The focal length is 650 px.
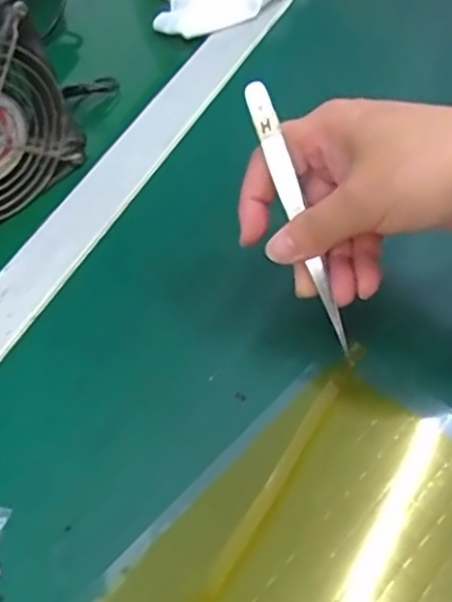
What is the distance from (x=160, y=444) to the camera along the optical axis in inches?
12.81

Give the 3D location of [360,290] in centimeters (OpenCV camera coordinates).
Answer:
(6.3, -0.5, 30.3)

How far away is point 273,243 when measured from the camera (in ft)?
0.983

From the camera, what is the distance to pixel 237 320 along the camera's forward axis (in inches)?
14.04

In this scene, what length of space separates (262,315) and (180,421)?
71 mm

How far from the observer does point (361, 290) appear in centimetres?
30.3

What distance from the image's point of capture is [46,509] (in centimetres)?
30.5

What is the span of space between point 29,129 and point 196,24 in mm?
193

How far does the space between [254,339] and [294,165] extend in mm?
96

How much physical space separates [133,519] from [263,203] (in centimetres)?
16.1

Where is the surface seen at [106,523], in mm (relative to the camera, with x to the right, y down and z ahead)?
(-55, 103, 302)

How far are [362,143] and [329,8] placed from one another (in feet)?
1.137

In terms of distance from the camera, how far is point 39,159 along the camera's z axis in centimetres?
43.0

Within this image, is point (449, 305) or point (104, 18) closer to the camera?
point (449, 305)

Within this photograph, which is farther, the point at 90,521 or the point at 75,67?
the point at 75,67

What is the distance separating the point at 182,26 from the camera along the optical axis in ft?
1.739

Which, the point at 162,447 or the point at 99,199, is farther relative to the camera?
the point at 99,199

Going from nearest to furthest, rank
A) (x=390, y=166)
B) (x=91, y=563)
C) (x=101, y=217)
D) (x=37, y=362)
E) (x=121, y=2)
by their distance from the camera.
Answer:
(x=390, y=166) < (x=91, y=563) < (x=37, y=362) < (x=101, y=217) < (x=121, y=2)

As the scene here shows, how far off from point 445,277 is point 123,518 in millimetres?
206

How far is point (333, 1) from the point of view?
0.556 metres

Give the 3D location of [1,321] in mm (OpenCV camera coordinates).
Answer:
(-125, 11, 368)

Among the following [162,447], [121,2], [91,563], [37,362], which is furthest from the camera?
[121,2]

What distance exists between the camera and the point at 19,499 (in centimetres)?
30.8
